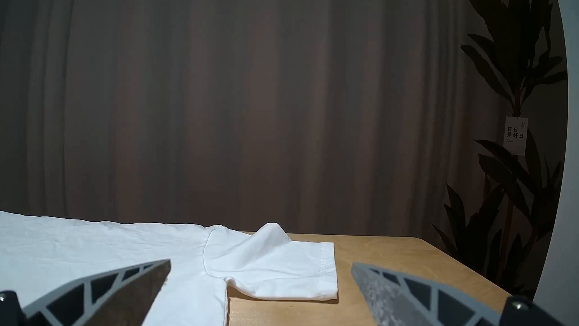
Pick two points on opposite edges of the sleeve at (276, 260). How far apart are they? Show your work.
Actual span ≈ 17.5 cm
Edges: (203, 259), (334, 262)
Span in pixels = √((334 - 203)² + (262 - 259)²) = 131 px
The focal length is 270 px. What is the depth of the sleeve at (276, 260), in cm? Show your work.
Depth = focal length × actual span / span in pixels = 270 × 17.5 / 131 = 36.1 cm
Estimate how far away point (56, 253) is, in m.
0.335
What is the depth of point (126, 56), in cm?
94.4
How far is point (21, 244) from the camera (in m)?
0.345
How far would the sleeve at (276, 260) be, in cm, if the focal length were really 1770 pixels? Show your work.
Depth = focal length × actual span / span in pixels = 1770 × 17.5 / 131 = 236.5 cm
